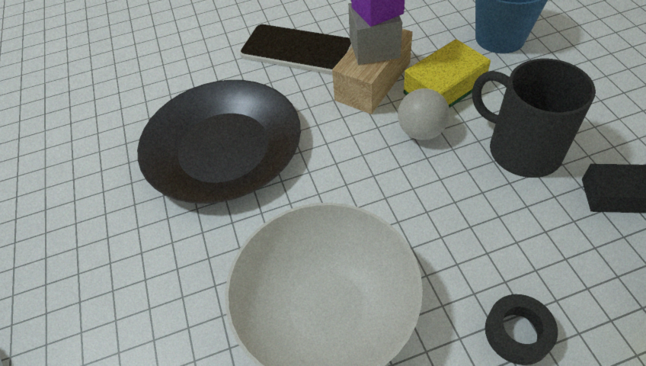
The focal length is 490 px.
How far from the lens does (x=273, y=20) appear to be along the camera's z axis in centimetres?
72.3

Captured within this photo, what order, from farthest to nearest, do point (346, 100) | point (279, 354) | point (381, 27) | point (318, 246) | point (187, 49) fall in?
1. point (187, 49)
2. point (346, 100)
3. point (381, 27)
4. point (318, 246)
5. point (279, 354)

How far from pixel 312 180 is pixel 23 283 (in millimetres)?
310

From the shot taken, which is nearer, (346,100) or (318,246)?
(318,246)

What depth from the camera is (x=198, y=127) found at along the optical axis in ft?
1.966

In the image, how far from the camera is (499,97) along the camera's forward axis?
59.7cm

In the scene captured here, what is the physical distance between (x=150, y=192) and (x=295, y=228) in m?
0.188

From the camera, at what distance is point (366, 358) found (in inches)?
15.95

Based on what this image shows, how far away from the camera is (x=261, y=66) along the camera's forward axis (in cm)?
66.4

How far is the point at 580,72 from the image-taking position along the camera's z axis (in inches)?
18.84

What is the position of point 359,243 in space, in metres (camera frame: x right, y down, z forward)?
(0.034, 0.057, 0.469)

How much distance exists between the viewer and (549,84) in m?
0.512

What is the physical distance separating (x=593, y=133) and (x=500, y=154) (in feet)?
0.394

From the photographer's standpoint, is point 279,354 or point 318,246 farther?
point 318,246

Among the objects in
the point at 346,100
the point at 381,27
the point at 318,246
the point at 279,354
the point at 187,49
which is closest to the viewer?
the point at 279,354

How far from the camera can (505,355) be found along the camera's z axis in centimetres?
41.0

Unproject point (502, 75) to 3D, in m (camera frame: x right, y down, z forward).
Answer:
(0.181, -0.109, 0.500)

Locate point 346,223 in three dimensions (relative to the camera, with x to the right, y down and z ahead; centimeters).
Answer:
(2.3, 3.9, 46.8)

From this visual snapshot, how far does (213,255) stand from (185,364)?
10.7cm

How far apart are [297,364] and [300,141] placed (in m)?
0.261

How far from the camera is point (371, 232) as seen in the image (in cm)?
45.9

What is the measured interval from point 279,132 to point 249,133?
0.039m

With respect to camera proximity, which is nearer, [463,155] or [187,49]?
[463,155]
